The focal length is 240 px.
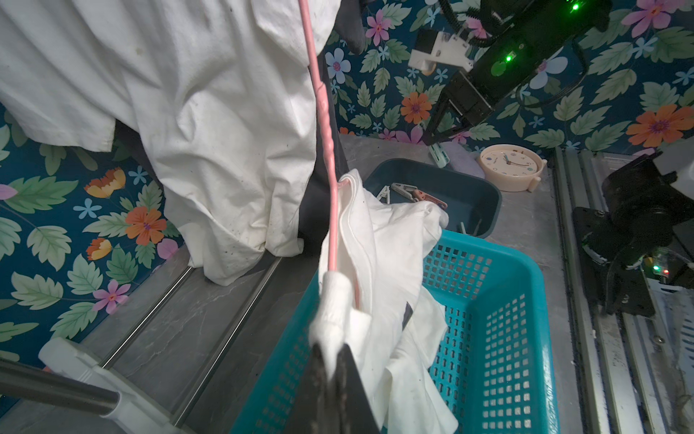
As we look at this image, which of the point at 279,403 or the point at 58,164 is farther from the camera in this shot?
the point at 58,164

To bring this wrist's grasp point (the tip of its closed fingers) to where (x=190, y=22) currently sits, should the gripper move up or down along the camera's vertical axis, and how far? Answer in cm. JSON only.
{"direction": "up", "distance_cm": 20.8}

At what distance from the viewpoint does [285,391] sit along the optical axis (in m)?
0.281

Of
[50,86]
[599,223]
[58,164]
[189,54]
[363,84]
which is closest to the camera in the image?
[189,54]

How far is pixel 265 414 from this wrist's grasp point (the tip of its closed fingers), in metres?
0.223

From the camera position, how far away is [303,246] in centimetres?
46.9

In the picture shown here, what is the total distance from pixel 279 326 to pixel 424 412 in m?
0.235

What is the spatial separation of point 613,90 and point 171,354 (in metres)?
0.983

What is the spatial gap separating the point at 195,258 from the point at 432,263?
413 mm

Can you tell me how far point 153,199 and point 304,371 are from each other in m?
0.559

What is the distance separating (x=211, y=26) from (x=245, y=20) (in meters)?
0.030

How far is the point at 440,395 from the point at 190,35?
0.434 metres

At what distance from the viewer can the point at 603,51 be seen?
490mm

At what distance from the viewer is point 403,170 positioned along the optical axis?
57.8cm

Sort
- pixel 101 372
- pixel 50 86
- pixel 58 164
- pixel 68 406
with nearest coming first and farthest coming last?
pixel 68 406, pixel 50 86, pixel 101 372, pixel 58 164

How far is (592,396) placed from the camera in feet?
0.963

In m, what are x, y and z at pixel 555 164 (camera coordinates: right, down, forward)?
(0.544, -0.125, 0.596)

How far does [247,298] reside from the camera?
43.6cm

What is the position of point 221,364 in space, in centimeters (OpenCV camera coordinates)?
(-17.2, 20.7, 36.6)

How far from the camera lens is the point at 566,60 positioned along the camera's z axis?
1.704 ft

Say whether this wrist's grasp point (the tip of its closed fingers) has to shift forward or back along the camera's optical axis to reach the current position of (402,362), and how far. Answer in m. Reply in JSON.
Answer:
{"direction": "forward", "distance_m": 0.163}

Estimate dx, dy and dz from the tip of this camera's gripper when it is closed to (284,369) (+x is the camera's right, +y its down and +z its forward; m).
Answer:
(-0.058, 0.112, 0.183)

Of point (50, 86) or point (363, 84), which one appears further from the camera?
point (363, 84)

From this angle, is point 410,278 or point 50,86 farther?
point 50,86

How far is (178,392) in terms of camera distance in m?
0.346

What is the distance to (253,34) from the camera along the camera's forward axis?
0.215 meters

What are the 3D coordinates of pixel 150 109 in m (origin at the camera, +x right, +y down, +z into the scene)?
(-0.218, -0.120, 0.285)
